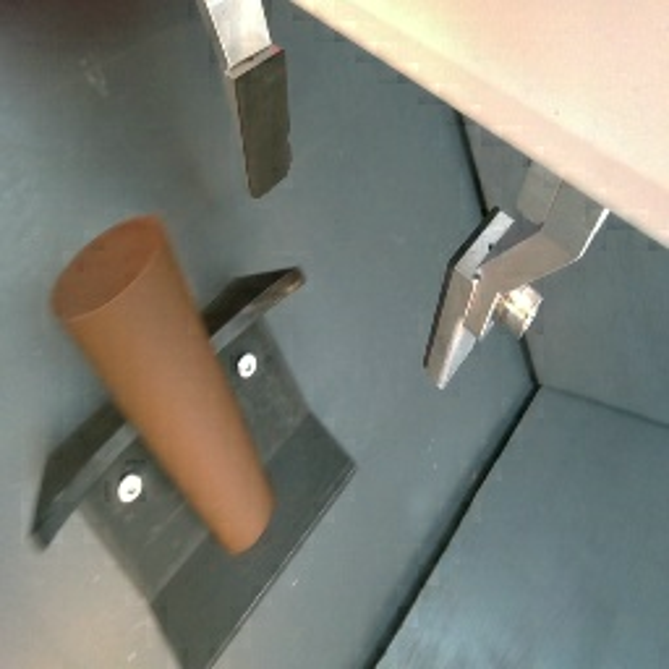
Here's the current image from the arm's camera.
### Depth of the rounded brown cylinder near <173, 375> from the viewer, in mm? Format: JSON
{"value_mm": 129}

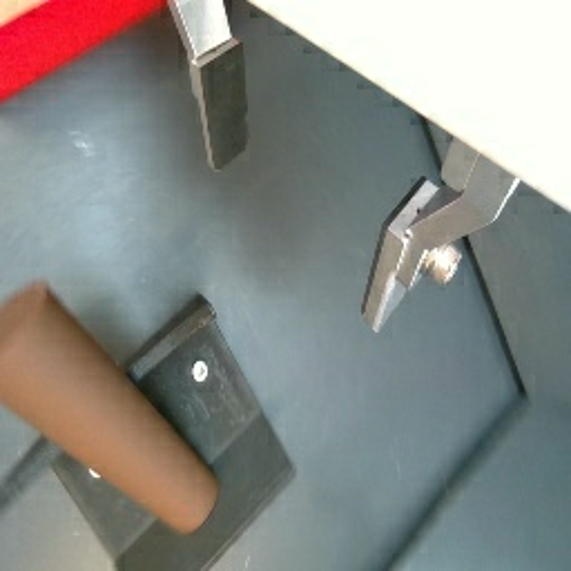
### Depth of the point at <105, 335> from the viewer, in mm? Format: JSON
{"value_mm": 224}

